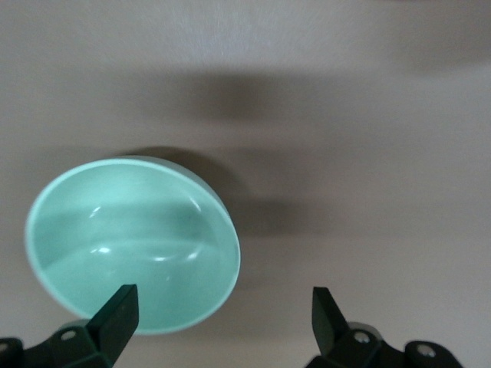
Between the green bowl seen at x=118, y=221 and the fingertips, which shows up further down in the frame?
the fingertips
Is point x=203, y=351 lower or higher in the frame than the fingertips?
lower
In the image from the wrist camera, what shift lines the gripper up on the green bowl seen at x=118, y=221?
left 8.7 cm / up 2.4 cm
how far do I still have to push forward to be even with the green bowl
6.7 cm
